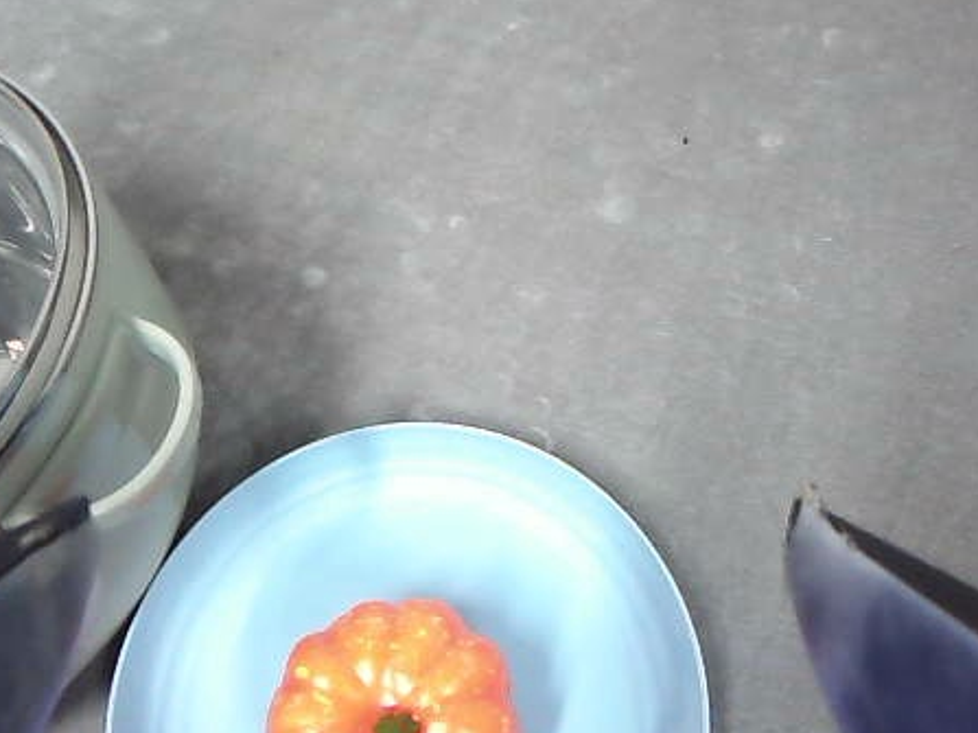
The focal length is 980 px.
* **end effector aim correction toward the pumpkin at pixel 383,690:** Left by 1.8 cm; down by 13.5 cm.
* **TCP move to the plate at pixel 602,622 (L/R, U/D, F/B):** Right by 5.7 cm; down by 15.4 cm; forward by 17.9 cm.
* **approach-axis distance from the fingertips to the pumpkin at pixel 383,690:** 12.3 cm.
